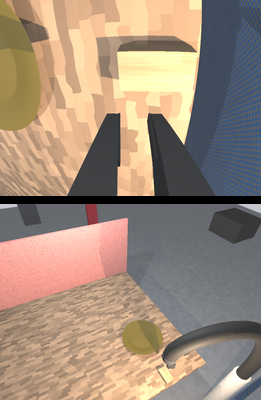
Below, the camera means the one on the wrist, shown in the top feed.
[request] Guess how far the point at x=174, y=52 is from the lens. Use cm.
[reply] 15.8 cm
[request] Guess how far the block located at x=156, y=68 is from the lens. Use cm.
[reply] 16.8 cm
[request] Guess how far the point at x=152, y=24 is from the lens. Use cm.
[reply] 17.0 cm
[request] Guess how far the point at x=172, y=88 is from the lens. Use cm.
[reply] 17.9 cm
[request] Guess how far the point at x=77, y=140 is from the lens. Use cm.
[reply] 27.3 cm
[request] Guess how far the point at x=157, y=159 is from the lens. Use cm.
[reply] 8.2 cm
